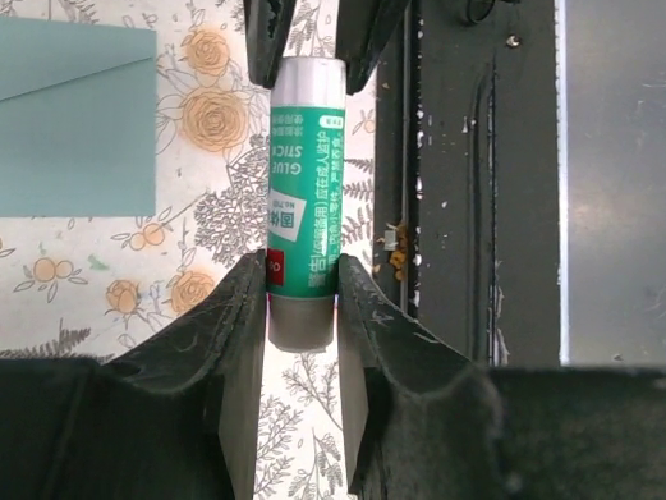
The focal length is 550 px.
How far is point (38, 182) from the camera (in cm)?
30.0
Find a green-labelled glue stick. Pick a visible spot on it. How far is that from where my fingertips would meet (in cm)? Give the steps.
Where the fingertips would meet: at (301, 268), depth ≈ 14.9 cm
Green-labelled glue stick: at (308, 91), depth ≈ 13.2 cm
Forward = object depth − fingertip depth = 13.2 − 14.9 = -1.7 cm
Right of the fingertips ≈ 0.2 cm
Down from the fingertips ≈ -4.5 cm
Total distance = √(forward² + right² + down²) = √((-1.7)² + 0.2² + (-4.5)²) = 4.8 cm
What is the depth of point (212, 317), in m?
0.097
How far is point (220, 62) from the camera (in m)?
0.339
